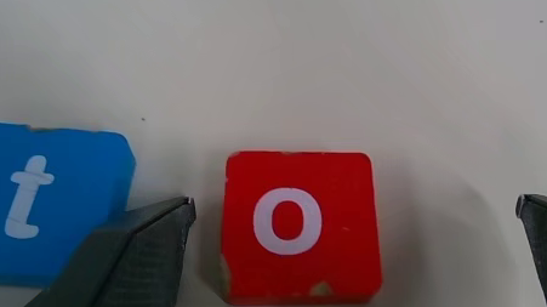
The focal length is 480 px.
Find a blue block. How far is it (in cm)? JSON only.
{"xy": [32, 188], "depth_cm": 9.2}
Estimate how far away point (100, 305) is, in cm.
6.1
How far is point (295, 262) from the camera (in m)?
0.092
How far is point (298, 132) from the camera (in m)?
0.119
